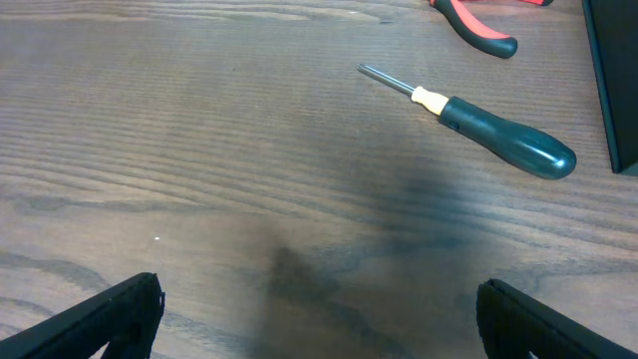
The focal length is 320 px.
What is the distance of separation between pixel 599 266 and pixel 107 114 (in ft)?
1.116

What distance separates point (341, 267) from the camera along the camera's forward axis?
0.582ft

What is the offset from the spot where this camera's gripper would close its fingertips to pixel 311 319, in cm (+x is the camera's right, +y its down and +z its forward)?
(-0.4, 3.8, 7.2)

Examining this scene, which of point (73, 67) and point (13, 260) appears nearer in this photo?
point (13, 260)

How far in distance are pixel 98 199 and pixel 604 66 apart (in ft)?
1.152

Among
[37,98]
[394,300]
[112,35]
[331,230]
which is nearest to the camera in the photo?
[394,300]

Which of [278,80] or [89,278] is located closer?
[89,278]

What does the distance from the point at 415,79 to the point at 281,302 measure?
0.571 ft

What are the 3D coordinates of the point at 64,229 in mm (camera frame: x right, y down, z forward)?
(-171, 33, 213)

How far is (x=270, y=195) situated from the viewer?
0.204 metres

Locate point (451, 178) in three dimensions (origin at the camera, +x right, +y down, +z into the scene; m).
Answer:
(0.077, -0.001, 0.193)

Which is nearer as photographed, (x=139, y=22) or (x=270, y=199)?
(x=270, y=199)

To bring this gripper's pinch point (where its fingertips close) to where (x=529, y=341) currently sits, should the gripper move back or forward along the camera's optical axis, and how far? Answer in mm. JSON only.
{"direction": "back", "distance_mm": 23}

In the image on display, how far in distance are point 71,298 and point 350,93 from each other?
0.220 meters

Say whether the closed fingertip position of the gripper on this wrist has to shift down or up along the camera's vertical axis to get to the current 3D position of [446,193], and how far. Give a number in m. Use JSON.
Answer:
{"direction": "up", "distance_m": 0.026}

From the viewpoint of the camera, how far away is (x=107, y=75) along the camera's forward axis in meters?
0.280

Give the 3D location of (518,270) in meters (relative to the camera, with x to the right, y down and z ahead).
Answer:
(0.101, 0.046, 0.165)

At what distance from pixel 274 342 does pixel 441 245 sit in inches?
3.99

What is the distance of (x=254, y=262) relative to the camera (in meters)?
0.185

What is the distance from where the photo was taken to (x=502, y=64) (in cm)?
22.8

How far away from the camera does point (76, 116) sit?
10.31 inches

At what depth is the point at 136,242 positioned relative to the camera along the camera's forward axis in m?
0.201

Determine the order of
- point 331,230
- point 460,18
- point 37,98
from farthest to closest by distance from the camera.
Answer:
point 37,98 → point 460,18 → point 331,230

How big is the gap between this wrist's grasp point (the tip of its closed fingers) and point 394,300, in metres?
0.085

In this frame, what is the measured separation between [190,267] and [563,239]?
20.6 cm

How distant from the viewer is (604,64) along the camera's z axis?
0.212 meters

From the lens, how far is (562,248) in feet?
0.546
